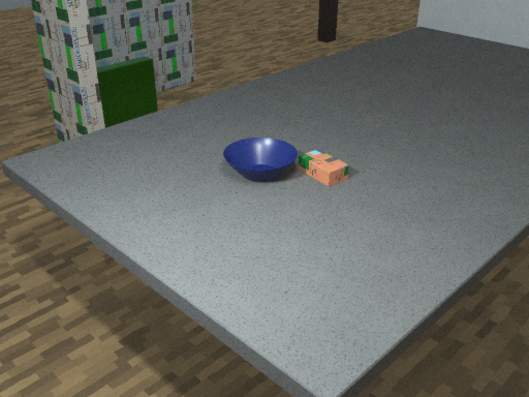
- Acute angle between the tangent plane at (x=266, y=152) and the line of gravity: 41 deg
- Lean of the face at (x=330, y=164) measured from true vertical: 89 deg
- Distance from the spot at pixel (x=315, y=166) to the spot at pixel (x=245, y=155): 14 cm
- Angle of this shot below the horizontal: 30 deg
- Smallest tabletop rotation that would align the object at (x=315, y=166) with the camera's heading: 37 deg
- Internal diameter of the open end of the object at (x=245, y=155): 13 cm
